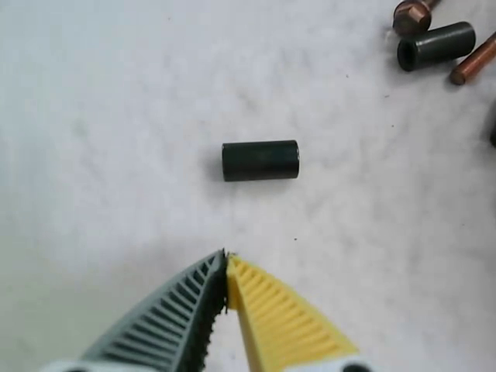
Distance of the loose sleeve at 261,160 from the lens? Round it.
The z-distance from the camera to the loose sleeve at 261,160 is 0.15 metres.
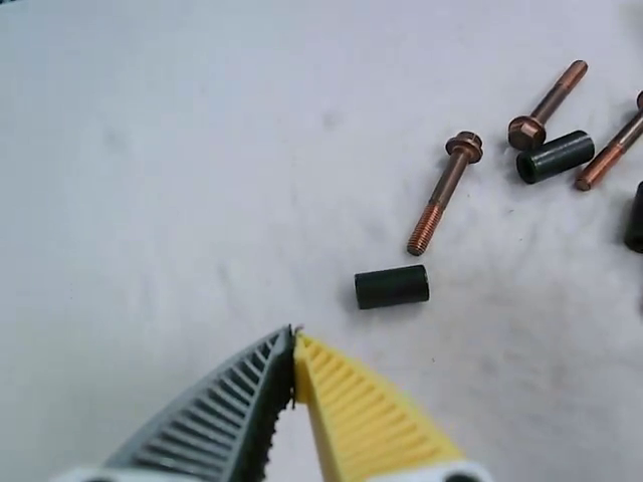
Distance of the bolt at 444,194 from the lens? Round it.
The z-distance from the camera to the bolt at 444,194 is 0.23 metres.
